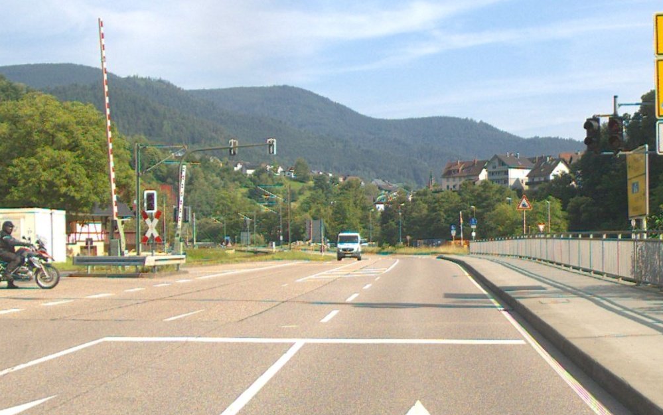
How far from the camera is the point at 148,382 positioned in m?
11.3

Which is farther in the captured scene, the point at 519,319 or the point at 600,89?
the point at 600,89

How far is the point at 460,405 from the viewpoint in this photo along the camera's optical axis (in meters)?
9.65

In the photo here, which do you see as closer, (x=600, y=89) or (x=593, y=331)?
(x=593, y=331)

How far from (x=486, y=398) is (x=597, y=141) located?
11.1 m

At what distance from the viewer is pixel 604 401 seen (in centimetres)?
976

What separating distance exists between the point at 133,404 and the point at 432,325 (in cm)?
857

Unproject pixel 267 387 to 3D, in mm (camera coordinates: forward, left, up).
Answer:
(10951, 643, -1742)

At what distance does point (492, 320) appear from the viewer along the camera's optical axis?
61.4ft

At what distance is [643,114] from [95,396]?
13025 millimetres

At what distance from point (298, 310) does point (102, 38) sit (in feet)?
69.1

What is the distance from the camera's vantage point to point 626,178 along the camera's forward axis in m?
25.0

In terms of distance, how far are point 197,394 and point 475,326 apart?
8050 mm

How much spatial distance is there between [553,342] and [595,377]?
363 cm

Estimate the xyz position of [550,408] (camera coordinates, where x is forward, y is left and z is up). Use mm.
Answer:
(9425, -1954, -1714)

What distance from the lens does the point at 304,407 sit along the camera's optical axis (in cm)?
963

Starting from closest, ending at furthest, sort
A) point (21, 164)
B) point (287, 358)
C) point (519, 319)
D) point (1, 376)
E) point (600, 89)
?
point (1, 376) → point (287, 358) → point (519, 319) → point (600, 89) → point (21, 164)

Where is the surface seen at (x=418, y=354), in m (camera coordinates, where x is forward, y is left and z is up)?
(13.79, -1.12, -1.81)

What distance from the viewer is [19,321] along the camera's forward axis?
1902 cm

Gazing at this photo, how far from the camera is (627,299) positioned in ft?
64.7

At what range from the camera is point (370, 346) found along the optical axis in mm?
14780

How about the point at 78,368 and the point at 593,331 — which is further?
the point at 593,331

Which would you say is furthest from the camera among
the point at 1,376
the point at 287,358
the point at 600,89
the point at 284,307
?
the point at 284,307
